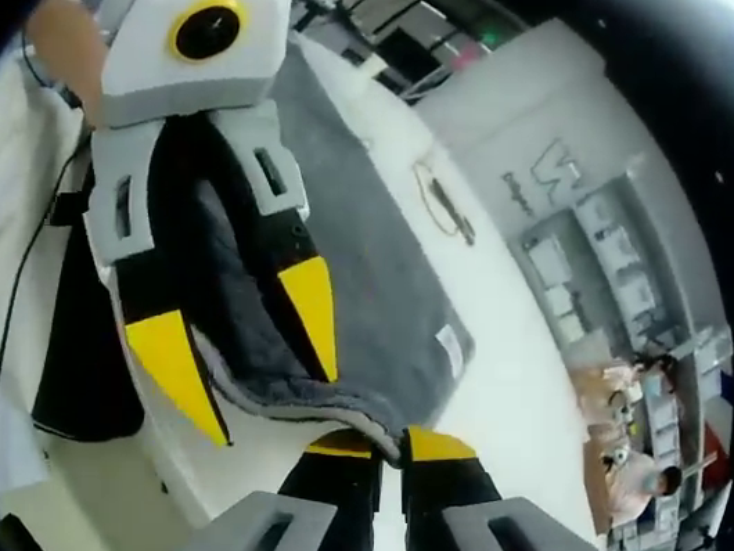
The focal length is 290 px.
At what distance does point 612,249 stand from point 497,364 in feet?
6.436

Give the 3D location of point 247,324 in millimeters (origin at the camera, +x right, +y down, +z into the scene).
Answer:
(-66, 26, 150)

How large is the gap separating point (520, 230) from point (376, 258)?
236.1cm

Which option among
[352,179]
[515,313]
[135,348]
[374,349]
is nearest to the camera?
[135,348]

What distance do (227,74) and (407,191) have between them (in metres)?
0.405

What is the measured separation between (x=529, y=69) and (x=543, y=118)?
490 millimetres

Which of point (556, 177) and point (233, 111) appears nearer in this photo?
point (233, 111)

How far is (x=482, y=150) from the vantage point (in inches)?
88.37

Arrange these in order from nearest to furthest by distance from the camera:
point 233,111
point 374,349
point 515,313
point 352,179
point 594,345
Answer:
point 233,111 < point 374,349 < point 352,179 < point 515,313 < point 594,345

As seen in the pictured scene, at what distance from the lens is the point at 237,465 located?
0.351 feet

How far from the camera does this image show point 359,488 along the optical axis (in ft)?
0.204

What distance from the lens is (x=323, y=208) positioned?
0.257 meters

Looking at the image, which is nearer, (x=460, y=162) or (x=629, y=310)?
(x=629, y=310)

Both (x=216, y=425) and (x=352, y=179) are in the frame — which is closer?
(x=216, y=425)

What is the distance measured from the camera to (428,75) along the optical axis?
2096mm

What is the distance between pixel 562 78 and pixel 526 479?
2.873m

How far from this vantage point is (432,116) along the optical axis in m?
2.336

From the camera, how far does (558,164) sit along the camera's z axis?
1.939 m

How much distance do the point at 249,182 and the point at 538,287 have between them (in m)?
2.380

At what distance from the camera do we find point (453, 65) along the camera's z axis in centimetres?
199.4

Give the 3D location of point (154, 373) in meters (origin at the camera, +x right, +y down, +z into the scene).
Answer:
(-0.066, 0.029, 0.070)

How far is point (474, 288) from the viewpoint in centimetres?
47.1

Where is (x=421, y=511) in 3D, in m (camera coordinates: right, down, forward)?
(0.012, 0.057, 0.053)
